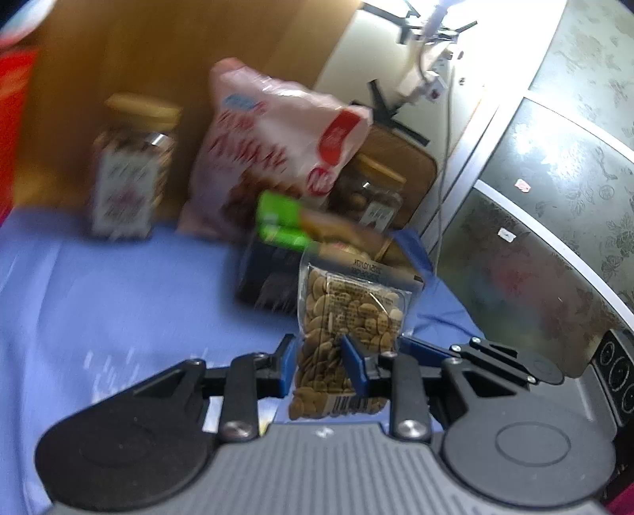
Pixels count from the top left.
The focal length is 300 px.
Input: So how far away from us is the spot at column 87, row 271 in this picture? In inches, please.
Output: 8.6 inches
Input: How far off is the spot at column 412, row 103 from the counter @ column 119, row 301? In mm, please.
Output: 525 millimeters
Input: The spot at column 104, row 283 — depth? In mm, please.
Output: 222 millimeters
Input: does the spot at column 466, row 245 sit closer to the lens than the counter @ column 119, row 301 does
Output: Nope
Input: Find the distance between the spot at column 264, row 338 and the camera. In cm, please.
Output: 27.4 centimeters
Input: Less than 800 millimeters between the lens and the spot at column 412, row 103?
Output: Yep
